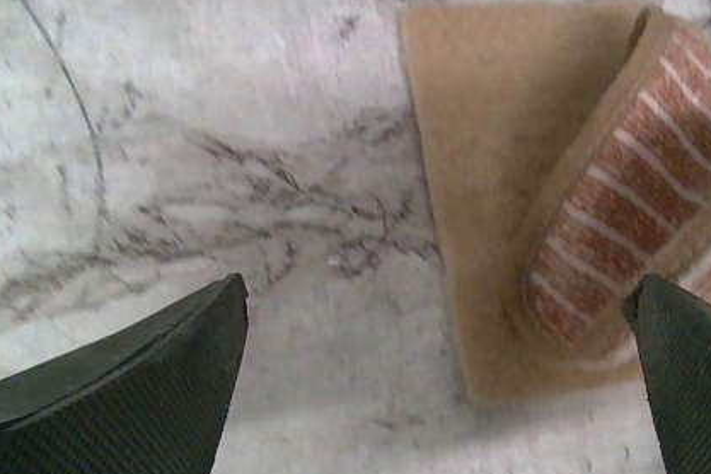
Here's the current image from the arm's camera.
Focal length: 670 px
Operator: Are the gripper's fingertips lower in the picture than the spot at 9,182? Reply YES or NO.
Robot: YES
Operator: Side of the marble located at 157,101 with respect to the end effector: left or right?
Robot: left
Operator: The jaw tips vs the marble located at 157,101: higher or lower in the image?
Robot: lower
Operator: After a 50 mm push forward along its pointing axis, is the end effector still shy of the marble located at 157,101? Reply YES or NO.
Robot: YES
